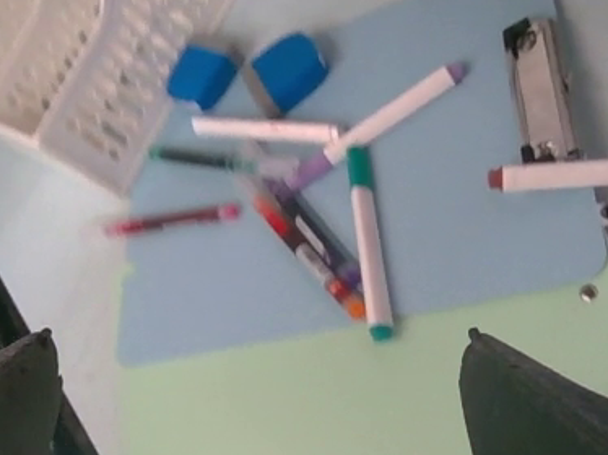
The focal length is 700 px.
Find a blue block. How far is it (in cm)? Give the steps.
Pixel: (291, 69)
Endpoints: (265, 88), (319, 52)
Apparent size = √((319 - 265)² + (88 - 52)²) = 65 px
Actual size ≈ 4.2 cm
Distance from the camera = focal length · actual size / apparent size = 700 · 4.2 / 65 = 45.2 cm
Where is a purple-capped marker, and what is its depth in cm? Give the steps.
Pixel: (449, 73)
Endpoints: (287, 186), (465, 64)
Apparent size = √((465 - 287)² + (186 - 64)²) = 216 px
Actual size ≈ 12.7 cm
Distance from the camera = focal length · actual size / apparent size = 700 · 12.7 / 216 = 41.2 cm
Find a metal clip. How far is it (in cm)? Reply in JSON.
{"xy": [530, 41], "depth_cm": 38.4}
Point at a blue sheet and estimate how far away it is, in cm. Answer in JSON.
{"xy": [218, 293], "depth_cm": 44.9}
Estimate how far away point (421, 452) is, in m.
0.347
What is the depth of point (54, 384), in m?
0.145
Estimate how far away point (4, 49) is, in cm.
58.5
